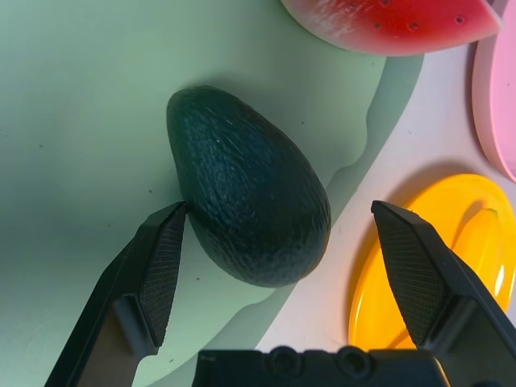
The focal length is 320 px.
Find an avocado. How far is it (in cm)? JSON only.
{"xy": [255, 197], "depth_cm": 12.2}
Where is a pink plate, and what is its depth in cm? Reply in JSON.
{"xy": [486, 93], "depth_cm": 22.0}
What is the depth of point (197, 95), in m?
0.133
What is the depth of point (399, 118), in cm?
20.8
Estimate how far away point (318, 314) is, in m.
0.204
